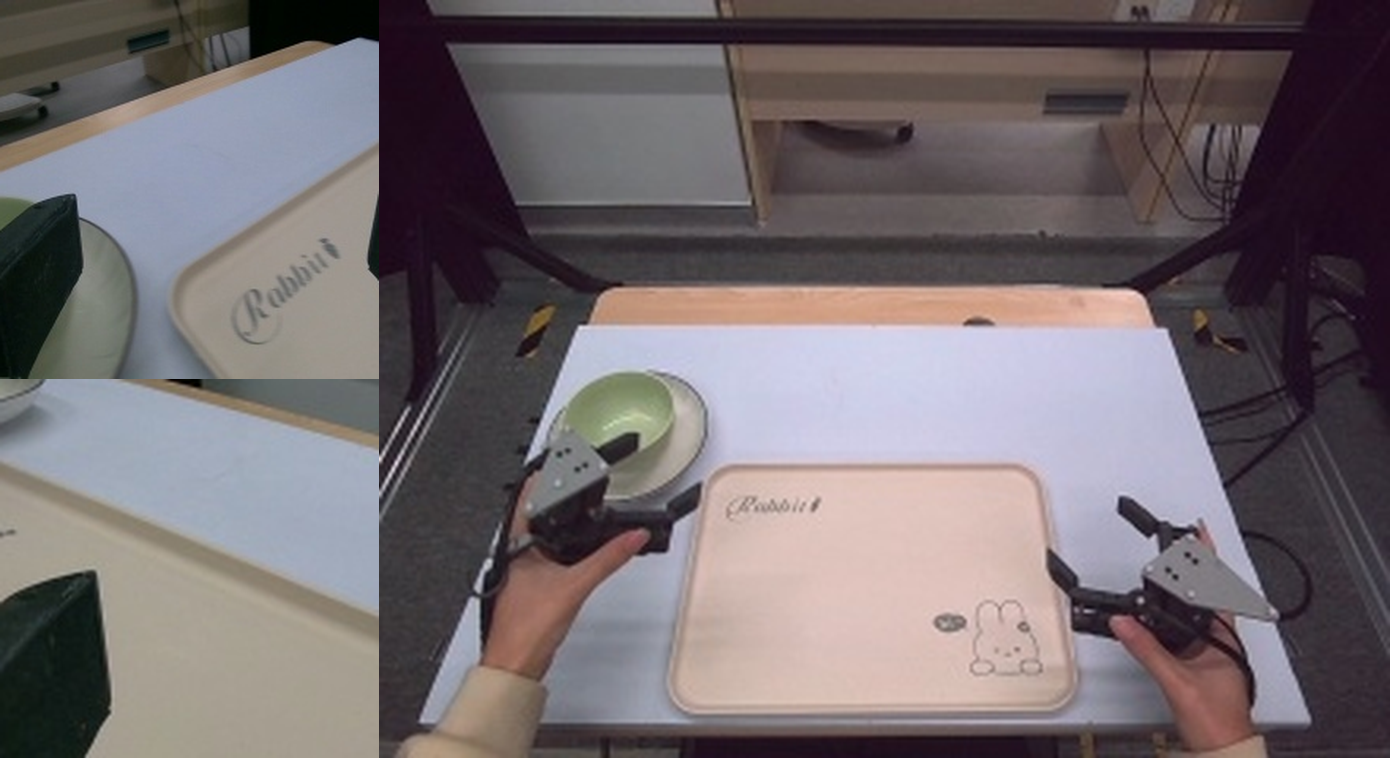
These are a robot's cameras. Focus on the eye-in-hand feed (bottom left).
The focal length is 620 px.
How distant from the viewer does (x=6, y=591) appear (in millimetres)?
301

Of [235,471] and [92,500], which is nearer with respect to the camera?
[92,500]

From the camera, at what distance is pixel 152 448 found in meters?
0.48

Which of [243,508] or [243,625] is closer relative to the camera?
[243,625]

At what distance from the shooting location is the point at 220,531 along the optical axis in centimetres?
35.5

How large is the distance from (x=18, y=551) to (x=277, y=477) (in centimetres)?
17.9

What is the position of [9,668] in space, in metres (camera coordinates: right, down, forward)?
(-0.020, 0.011, 0.076)

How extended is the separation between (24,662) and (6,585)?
0.776 ft

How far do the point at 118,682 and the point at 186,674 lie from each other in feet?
0.08

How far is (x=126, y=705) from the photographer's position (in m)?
0.23

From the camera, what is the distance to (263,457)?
1.508 feet

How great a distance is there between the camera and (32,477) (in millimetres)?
395

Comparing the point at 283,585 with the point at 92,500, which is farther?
the point at 92,500

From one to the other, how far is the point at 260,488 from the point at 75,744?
0.33 meters

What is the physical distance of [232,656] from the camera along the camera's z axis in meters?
0.25

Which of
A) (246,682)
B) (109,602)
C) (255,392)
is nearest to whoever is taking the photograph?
(246,682)

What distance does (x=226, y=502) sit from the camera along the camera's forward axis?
0.39m

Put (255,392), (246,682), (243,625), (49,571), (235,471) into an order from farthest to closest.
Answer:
(255,392) → (235,471) → (49,571) → (243,625) → (246,682)

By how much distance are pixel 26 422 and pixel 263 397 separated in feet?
4.22

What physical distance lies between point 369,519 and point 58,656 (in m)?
0.31

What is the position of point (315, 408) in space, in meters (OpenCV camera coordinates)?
(0.333, -0.426, 1.616)

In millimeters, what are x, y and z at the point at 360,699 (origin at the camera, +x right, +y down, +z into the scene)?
(63, 49, 224)

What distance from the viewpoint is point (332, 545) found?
33.5cm
